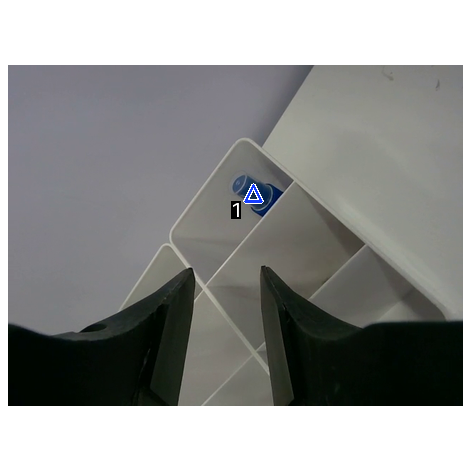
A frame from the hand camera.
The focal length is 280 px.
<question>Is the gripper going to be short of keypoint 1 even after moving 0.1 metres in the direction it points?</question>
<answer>no</answer>
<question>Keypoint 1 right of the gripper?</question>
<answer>yes</answer>
